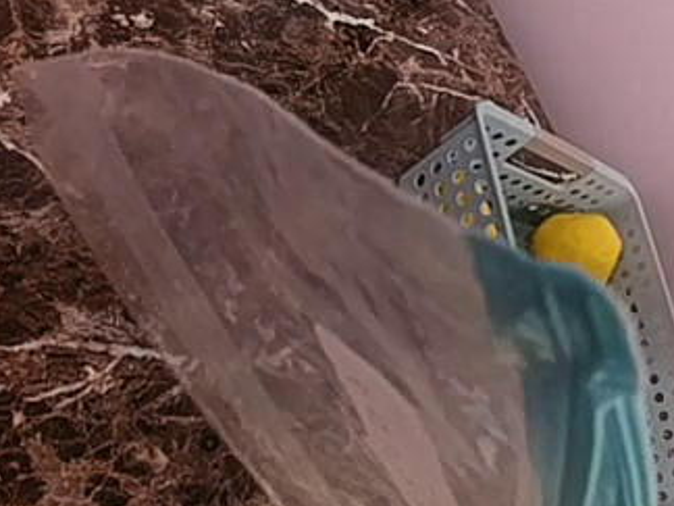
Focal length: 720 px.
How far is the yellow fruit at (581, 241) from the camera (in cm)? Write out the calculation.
Real size ≈ 6.6 cm
Endpoints: (539, 225), (619, 255)
Size in pixels = sqrt((619 - 539)^2 + (255 - 225)^2) = 85 px
Depth = focal length * real size / size in pixels = 720 * 6.6 / 85 = 55.9 cm
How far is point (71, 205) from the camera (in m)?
0.300
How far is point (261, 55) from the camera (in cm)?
44.1
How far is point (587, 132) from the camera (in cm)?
78.0
